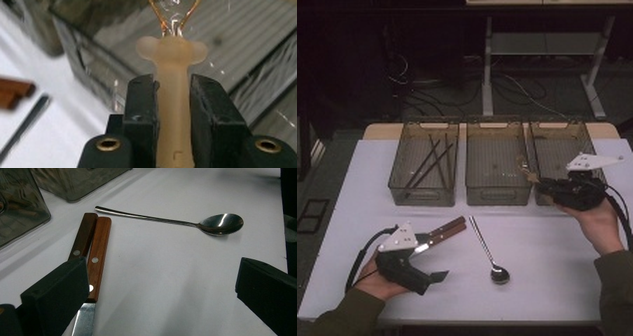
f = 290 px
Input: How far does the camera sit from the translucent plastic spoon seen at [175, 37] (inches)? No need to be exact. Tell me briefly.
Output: Close to 4 inches.
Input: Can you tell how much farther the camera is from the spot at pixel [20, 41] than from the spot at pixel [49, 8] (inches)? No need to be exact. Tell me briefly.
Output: 4 inches behind.
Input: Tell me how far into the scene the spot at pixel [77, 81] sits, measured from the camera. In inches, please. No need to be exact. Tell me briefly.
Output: Looks like 11 inches.
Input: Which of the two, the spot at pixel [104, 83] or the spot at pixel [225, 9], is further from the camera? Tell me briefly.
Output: The spot at pixel [225, 9], I'd say.
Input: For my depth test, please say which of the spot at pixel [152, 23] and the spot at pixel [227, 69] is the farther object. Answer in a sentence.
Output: The spot at pixel [152, 23] is deeper.
